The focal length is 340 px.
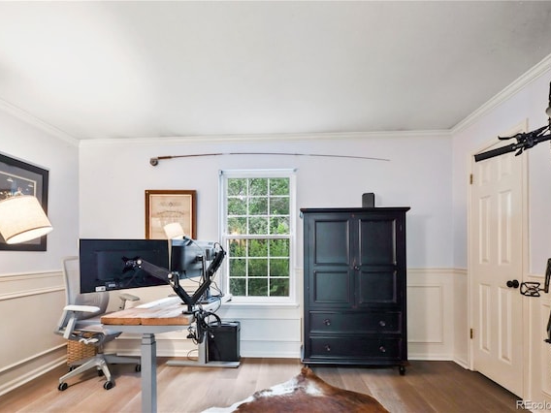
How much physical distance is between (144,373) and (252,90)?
221 cm

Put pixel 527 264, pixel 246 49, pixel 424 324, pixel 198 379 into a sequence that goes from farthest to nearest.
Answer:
pixel 424 324 > pixel 198 379 > pixel 527 264 > pixel 246 49

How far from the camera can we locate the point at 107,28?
192cm

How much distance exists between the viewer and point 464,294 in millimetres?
3627

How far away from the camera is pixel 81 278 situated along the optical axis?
2.05m

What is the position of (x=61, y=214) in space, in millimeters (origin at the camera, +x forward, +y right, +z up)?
(3738, -2367, -91)

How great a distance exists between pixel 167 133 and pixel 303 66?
82.6 inches

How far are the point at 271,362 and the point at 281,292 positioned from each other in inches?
29.9

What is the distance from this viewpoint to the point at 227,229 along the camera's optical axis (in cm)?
411

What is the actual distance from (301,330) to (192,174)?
2170 mm

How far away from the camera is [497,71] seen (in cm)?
252

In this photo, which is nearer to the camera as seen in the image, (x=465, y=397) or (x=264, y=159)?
(x=465, y=397)

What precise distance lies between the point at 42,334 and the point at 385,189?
12.8ft

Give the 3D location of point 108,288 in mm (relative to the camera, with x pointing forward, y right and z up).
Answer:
(2129, -1052, -515)

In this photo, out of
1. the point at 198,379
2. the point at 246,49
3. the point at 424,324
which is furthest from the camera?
the point at 424,324

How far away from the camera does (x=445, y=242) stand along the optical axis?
3856mm

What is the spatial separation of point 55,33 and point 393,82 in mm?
2296

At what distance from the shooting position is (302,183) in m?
3.99

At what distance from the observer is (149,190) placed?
402 centimetres

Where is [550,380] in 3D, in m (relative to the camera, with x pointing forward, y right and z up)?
(2.38, 1.88, -1.19)

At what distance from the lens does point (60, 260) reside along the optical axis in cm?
367

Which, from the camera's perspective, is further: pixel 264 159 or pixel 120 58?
pixel 264 159

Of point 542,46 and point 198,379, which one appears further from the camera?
point 198,379
